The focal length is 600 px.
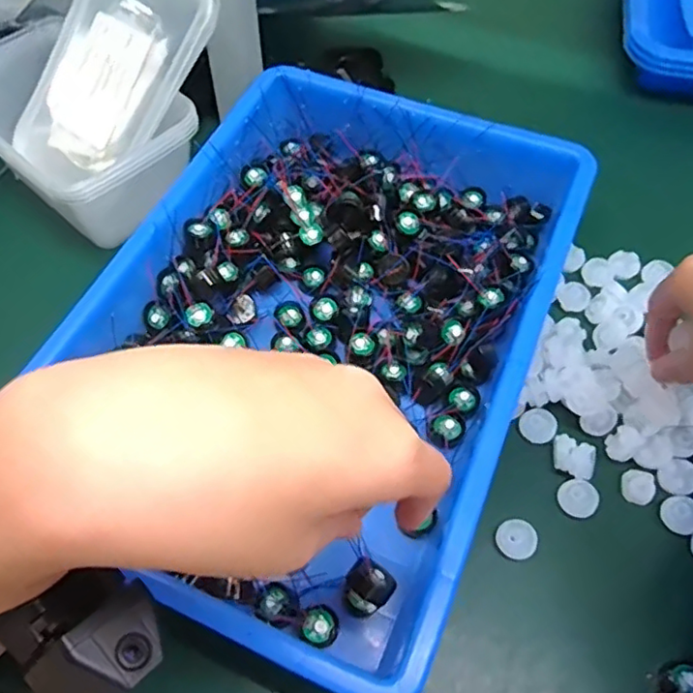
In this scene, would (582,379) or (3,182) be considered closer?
(582,379)

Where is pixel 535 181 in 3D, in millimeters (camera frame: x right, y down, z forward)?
(130, -112, 430)

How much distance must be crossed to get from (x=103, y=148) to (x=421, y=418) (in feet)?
0.943

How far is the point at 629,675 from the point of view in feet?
0.970

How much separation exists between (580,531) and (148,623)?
244mm

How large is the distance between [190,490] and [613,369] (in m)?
0.312

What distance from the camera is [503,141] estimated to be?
1.393 ft

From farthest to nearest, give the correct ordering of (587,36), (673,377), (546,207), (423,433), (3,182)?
(587,36)
(3,182)
(546,207)
(423,433)
(673,377)

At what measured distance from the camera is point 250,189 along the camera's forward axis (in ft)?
1.387

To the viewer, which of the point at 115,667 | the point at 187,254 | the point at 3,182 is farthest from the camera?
the point at 3,182

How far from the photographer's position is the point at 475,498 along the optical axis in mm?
280

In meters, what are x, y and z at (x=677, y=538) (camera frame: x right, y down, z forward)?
(0.184, 0.108, 0.332)

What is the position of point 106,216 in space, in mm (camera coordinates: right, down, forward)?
(-168, -90, 424)

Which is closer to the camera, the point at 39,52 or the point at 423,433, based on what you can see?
the point at 423,433

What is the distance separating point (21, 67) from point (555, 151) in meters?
0.397

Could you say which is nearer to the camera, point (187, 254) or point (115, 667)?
point (115, 667)

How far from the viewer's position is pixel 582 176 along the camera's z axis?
0.405m

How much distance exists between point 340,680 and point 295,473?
5.73 inches

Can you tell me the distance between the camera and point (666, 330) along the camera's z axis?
32.0 centimetres

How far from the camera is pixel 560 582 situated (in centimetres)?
32.2

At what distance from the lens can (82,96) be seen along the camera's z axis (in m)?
0.437

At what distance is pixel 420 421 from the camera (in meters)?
0.356

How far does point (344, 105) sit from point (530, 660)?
0.377 metres
